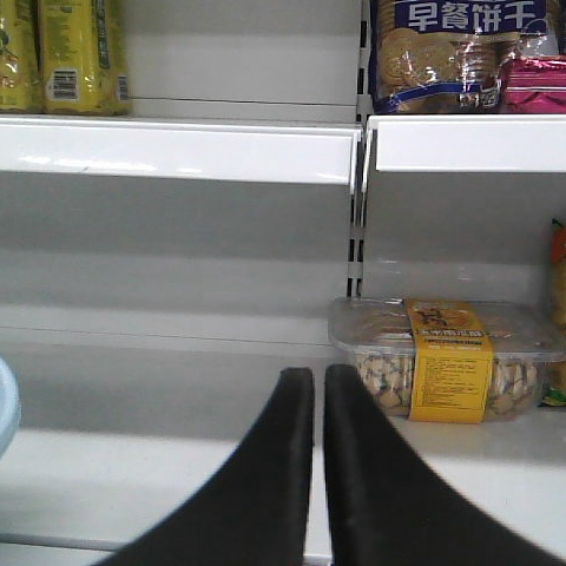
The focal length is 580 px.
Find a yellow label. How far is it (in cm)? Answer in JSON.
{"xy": [453, 347], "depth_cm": 55.9}
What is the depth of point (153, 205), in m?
0.720
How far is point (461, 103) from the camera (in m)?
0.553
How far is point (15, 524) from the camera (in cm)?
45.3
